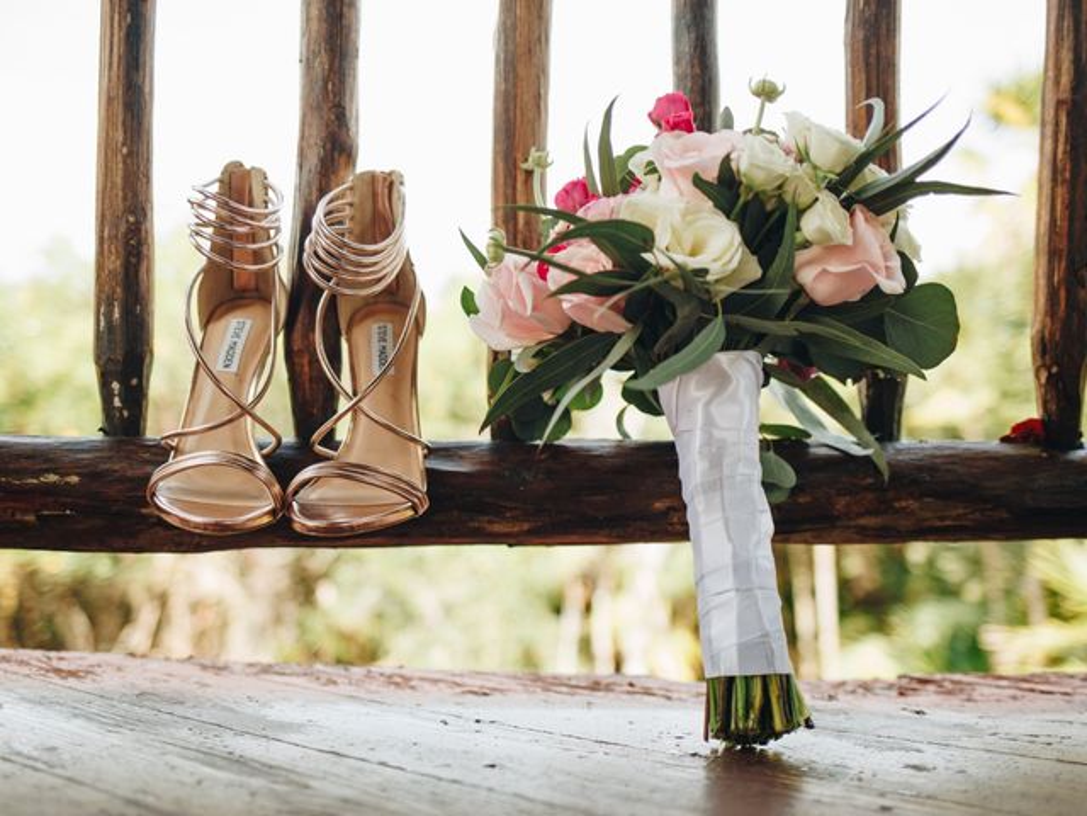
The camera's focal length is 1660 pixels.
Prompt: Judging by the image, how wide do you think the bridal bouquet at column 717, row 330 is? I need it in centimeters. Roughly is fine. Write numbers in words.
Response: Thirty-six centimetres.

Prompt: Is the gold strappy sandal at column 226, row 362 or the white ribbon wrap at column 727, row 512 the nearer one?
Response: The white ribbon wrap.

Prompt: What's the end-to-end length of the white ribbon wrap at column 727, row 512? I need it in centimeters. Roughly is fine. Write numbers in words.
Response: Eighteen centimetres.

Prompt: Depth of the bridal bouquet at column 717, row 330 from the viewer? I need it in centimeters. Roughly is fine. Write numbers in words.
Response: Ninety-three centimetres.

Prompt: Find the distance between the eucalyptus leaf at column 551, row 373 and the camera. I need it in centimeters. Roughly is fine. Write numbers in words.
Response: One hundred centimetres.

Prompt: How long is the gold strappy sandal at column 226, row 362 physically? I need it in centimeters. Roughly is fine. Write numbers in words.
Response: Twenty-eight centimetres.

